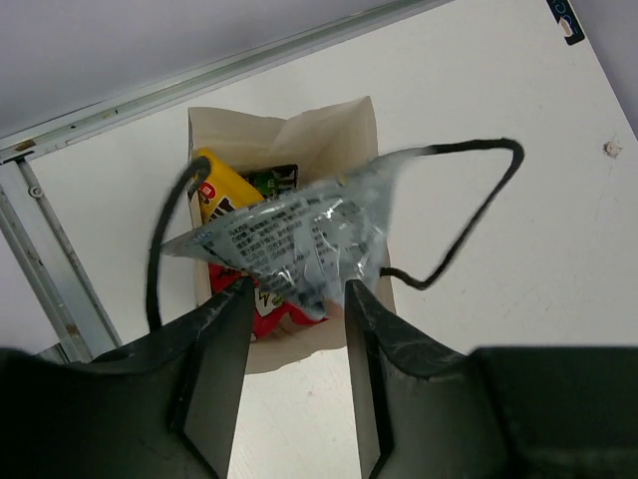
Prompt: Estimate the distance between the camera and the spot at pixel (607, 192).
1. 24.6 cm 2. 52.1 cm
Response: 2. 52.1 cm

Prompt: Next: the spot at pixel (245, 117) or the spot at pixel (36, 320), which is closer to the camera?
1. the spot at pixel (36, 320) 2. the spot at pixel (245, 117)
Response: 2. the spot at pixel (245, 117)

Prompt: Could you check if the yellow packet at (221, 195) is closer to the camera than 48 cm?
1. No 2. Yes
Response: 2. Yes

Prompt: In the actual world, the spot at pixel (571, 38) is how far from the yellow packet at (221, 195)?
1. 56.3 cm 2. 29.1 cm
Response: 1. 56.3 cm

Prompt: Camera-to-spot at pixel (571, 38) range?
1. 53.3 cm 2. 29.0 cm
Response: 1. 53.3 cm

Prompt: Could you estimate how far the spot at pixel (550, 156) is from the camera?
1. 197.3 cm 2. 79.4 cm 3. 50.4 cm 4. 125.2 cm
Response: 3. 50.4 cm

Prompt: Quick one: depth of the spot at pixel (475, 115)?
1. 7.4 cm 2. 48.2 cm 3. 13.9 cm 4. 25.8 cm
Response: 2. 48.2 cm

